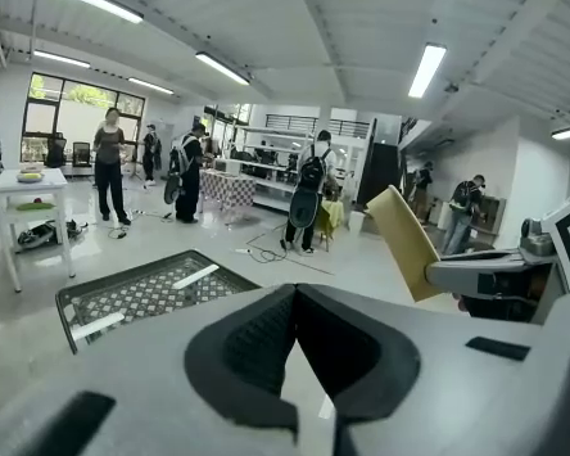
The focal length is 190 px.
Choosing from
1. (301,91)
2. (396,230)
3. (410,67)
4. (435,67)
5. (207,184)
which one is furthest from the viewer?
(301,91)

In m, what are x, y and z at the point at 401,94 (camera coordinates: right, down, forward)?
(2.240, -2.463, 2.761)

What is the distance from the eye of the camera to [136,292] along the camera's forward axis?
59.2 centimetres

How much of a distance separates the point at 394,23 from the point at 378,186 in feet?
18.010

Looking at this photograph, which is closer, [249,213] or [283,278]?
[283,278]

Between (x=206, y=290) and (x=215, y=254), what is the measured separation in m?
1.573

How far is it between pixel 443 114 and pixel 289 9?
10.928 feet

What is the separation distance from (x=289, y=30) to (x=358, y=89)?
1960 mm

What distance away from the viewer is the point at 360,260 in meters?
2.667

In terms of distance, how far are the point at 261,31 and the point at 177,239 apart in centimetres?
299.1

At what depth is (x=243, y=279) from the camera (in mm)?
815

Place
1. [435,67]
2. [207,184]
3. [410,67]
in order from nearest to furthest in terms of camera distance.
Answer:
[435,67], [410,67], [207,184]

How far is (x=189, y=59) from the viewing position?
8.526 feet

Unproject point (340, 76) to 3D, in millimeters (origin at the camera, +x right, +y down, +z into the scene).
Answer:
(958, -2552, 2582)

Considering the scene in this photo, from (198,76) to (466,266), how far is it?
17.150ft

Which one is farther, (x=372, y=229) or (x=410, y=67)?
(x=372, y=229)

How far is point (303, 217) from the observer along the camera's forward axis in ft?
7.570

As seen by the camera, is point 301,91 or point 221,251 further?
point 301,91

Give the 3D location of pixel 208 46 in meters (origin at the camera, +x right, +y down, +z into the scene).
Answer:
(-1.291, -2.841, 2.163)

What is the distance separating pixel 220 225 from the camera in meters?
3.041

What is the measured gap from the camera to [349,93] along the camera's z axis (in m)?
3.277

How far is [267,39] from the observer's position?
1.923 meters

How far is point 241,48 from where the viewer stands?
2210 mm
